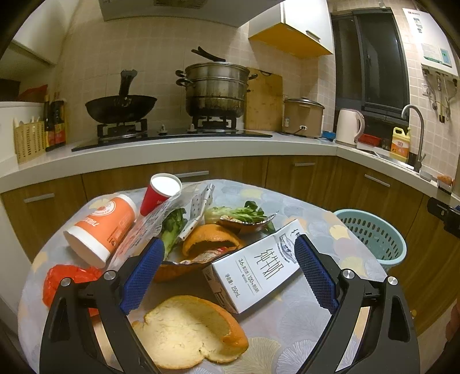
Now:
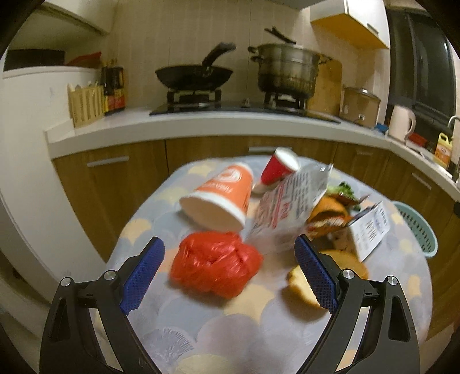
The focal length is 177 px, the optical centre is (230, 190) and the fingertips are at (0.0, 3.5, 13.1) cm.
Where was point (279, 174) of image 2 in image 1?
[153, 202]
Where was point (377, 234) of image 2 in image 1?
[285, 265]
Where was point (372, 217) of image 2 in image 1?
[274, 244]
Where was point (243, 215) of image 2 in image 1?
[106, 250]
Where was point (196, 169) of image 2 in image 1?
[98, 203]
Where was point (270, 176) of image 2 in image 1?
[147, 206]
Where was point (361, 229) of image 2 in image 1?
[241, 265]
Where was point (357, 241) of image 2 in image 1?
[229, 284]
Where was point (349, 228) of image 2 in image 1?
[212, 267]
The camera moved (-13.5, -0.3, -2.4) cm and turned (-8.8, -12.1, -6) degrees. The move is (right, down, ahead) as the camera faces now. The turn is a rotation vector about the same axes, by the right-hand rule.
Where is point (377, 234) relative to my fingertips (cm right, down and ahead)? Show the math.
In image 1: (285, 265)
Lens distortion: too large to triangulate
Depth by eye ≈ 19.3 cm
Right of the camera ≈ 22.4 cm
Down from the camera ≈ 6.7 cm
Offset = (right, down, depth) - fingertips = (22.4, 6.7, 19.3) - (0.0, 3.5, 13.1) = (22.4, 3.2, 6.2) cm
Between the fingers? no
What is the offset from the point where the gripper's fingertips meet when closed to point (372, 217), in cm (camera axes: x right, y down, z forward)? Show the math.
In image 1: (274, 244)
Lens distortion: too large to triangulate
Depth by eye ≈ 20.1 cm
Right of the camera ≈ 21.5 cm
Down from the camera ≈ 4.1 cm
Offset = (right, down, depth) - fingertips = (21.5, 4.1, 20.1) - (0.0, 3.5, 13.1) = (21.5, 0.6, 7.0) cm
Between the fingers? no
